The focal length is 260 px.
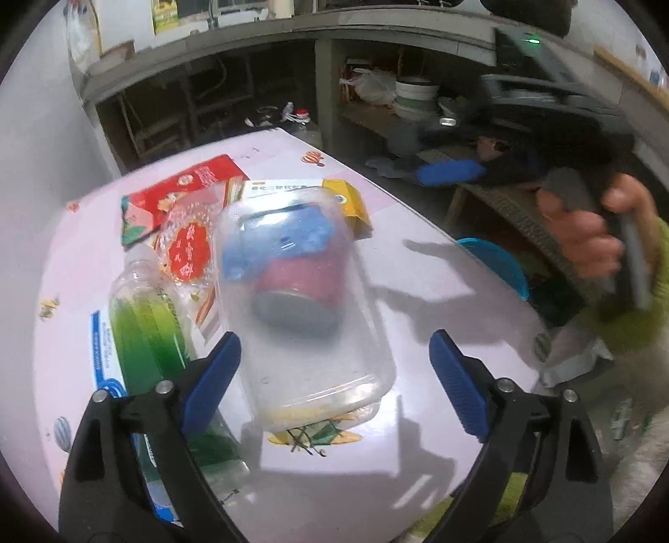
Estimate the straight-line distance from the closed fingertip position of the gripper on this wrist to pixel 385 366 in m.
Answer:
0.076

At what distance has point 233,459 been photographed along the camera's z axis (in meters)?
0.114

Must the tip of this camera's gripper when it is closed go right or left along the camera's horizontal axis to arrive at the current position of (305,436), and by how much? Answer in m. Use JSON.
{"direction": "left", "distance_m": 0.021}

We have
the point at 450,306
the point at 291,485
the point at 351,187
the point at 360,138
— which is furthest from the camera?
the point at 360,138

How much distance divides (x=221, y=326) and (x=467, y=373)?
7.63 inches

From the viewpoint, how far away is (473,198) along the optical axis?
2.448 ft

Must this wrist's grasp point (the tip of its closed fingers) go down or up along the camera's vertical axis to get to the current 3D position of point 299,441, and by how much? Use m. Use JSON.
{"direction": "down", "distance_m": 0.087}

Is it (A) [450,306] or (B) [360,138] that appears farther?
(B) [360,138]

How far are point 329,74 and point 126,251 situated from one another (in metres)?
0.966

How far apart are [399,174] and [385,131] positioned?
0.357 m

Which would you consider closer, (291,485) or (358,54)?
(291,485)

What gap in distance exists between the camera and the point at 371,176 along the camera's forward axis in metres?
1.179

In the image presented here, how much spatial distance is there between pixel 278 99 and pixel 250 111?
0.749 ft

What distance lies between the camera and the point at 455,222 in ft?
2.556

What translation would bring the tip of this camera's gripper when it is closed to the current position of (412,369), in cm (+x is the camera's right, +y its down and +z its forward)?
(5.9, 4.4, 5.1)

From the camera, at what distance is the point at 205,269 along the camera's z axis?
21.8 cm

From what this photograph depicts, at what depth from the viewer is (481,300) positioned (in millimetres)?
219

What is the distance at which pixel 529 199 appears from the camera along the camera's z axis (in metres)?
0.518

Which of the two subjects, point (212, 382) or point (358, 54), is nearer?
point (212, 382)

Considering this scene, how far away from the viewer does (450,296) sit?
8.76 inches

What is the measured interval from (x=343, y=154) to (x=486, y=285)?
3.547 ft

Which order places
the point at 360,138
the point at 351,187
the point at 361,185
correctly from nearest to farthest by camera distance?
the point at 351,187 → the point at 361,185 → the point at 360,138

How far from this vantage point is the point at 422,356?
0.188 metres

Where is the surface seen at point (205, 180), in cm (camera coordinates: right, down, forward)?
(-20.1, -13.3, 34.5)

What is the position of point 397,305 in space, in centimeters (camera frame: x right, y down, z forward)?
(5.3, 3.4, 21.8)

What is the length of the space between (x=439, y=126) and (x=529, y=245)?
2.547 ft

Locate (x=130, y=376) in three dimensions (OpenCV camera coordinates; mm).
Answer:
(-128, 69, 111)
